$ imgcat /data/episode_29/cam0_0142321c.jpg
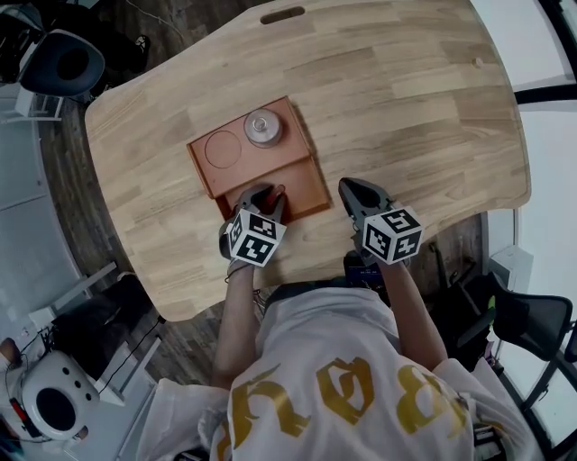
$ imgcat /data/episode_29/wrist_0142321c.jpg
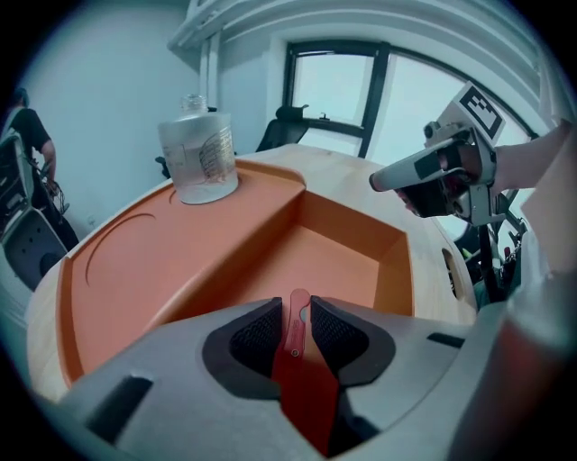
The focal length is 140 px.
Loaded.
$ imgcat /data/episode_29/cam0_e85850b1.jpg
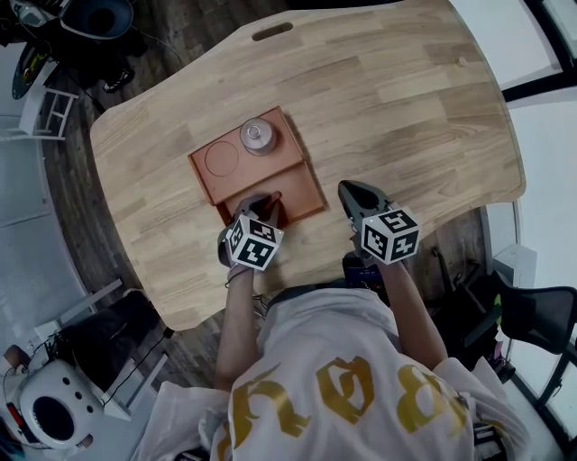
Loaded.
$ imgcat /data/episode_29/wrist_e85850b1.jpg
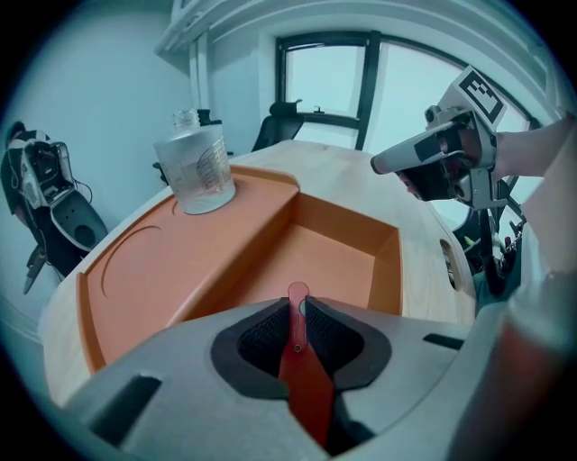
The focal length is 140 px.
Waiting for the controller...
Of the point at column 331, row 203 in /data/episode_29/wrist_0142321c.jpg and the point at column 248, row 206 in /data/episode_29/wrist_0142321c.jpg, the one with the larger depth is the point at column 331, row 203 in /data/episode_29/wrist_0142321c.jpg.
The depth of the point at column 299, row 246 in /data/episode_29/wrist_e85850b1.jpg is 17.6 cm.
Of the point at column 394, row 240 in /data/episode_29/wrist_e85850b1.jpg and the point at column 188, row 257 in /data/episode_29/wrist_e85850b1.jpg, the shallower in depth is the point at column 188, row 257 in /data/episode_29/wrist_e85850b1.jpg.
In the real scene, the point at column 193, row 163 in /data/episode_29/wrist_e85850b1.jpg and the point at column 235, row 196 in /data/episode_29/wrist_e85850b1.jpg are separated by 6.0 cm, point to point.
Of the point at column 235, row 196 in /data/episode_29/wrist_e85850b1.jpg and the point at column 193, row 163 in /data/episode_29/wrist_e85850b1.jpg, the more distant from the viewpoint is the point at column 235, row 196 in /data/episode_29/wrist_e85850b1.jpg.
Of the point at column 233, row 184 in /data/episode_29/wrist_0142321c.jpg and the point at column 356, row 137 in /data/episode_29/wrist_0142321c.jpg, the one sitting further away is the point at column 356, row 137 in /data/episode_29/wrist_0142321c.jpg.
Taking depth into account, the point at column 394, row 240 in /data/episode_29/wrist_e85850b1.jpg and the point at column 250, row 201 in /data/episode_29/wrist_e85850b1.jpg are 16.0 cm apart.
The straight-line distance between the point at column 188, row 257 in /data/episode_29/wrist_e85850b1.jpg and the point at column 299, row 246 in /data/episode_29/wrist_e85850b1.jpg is 12.5 cm.
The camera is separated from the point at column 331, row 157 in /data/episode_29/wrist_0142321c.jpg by 58.7 cm.
